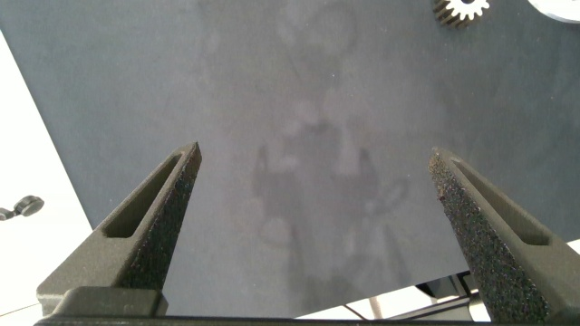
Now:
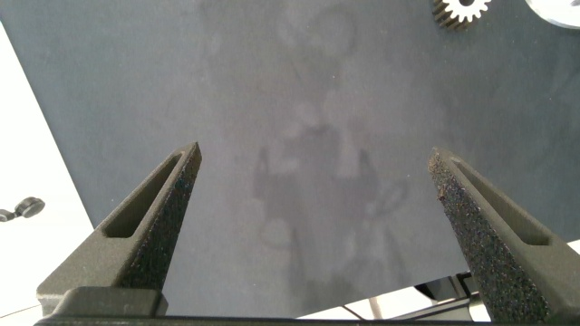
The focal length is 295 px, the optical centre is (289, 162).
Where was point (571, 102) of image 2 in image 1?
[573, 101]
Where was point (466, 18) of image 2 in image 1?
[467, 16]
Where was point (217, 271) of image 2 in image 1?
[217, 270]
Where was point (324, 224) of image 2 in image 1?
[324, 223]
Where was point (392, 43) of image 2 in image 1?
[393, 41]
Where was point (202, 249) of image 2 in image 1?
[201, 249]
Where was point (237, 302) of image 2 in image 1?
[237, 301]
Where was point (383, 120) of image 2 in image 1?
[383, 119]
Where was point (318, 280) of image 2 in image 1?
[318, 279]
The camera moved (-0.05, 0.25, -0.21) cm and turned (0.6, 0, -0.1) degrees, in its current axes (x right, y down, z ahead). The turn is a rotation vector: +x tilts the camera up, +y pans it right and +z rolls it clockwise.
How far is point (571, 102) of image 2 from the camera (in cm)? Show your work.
Same point in image 1: (573, 101)
Lens distortion: small
With the camera's turn undone = (573, 101) rotated by (-0.6, 0, 0.1) degrees = (573, 105)
Shift in y = 105 - 102 = 3 px, too small to triangulate
Estimated depth ≈ 29.7 cm
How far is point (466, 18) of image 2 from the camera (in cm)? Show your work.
Same point in image 1: (467, 16)
Lens distortion: small
With the camera's turn undone = (467, 16) rotated by (-0.6, 0, 0.1) degrees = (466, 20)
Shift in y = 20 - 18 = 2 px, too small to triangulate
Estimated depth ≈ 27.2 cm
